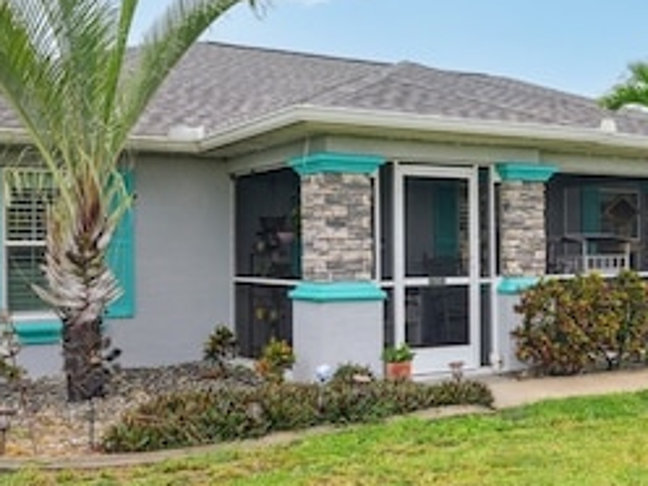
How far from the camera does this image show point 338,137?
8976 mm

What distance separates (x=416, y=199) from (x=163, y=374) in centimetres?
368

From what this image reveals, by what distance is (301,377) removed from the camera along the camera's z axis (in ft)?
30.2

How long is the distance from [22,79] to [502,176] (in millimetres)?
5315

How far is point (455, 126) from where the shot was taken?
29.4ft

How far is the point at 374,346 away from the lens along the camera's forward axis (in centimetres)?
910

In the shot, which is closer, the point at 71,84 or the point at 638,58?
the point at 71,84

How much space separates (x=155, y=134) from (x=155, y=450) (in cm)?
448

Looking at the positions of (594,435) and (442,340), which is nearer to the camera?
(594,435)

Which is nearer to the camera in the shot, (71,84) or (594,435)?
(594,435)

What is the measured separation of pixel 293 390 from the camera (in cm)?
784

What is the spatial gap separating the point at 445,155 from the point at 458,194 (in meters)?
0.58

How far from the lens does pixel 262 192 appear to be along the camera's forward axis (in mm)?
10565

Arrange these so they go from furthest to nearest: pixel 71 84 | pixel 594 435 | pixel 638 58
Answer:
1. pixel 638 58
2. pixel 71 84
3. pixel 594 435

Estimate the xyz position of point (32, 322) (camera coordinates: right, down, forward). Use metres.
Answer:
(-3.30, 0.92, 10.04)

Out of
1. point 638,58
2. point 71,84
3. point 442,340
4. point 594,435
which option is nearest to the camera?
point 594,435

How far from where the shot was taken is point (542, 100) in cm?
1141

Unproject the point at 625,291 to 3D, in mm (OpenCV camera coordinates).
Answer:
(3773, 602, 10026)

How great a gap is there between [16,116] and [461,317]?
5.34 meters

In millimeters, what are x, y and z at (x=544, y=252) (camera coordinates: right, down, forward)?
(2818, 116, 10321)

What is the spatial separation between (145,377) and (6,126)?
3.20m

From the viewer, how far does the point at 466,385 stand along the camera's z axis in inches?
329

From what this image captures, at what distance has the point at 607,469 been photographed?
575 cm
